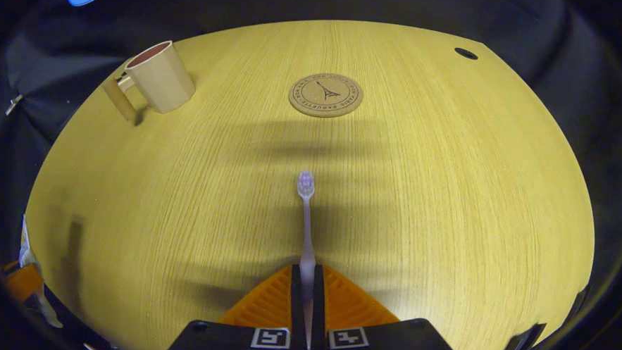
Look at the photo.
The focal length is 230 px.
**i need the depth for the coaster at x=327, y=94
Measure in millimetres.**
261mm.

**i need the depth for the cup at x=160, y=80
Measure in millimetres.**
225mm.

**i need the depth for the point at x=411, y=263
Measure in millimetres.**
156mm.

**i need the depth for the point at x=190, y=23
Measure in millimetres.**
393mm.

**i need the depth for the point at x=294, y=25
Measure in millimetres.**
407mm.

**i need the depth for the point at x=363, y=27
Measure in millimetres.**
388mm.

